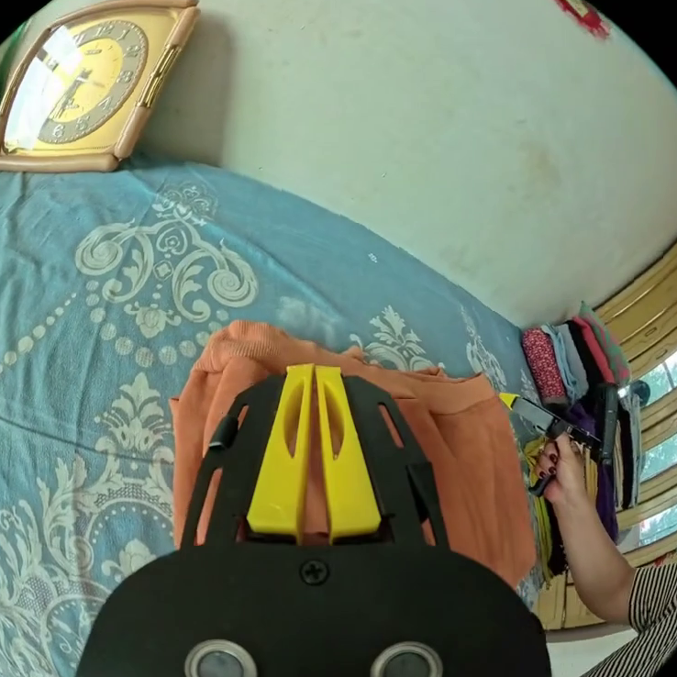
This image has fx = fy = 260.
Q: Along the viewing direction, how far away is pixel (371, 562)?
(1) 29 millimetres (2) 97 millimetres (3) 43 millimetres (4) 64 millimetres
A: (3) 43 millimetres
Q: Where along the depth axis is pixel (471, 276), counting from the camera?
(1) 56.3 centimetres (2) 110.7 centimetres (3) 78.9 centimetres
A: (2) 110.7 centimetres
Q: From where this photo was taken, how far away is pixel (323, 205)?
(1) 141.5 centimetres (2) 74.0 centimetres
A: (2) 74.0 centimetres
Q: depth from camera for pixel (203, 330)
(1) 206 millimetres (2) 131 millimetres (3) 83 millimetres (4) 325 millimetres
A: (4) 325 millimetres
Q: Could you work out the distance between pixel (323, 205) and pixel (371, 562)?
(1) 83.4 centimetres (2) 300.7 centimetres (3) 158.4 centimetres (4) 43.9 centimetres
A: (1) 83.4 centimetres
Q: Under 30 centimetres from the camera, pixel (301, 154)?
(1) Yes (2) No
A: (2) No
